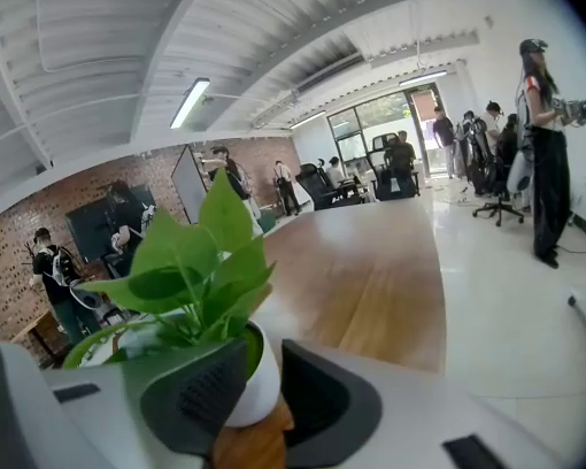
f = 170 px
The camera's distance to point (106, 266) comes out to 5.1 ft.
The camera's distance to point (153, 144) comes out to 8.3 ft.
The camera's distance to point (283, 131) comes out to 18.8 ft.
The camera's distance to point (270, 208) comes out to 15.4 ft.
The camera's distance to point (278, 144) comes out to 17.9 ft.
The camera's distance to point (129, 121) comes out to 6.1 ft.
Straight-line distance, point (106, 266) to point (153, 144): 7.9 ft.
Measured from the camera, point (202, 106) is 9.1 ft away.
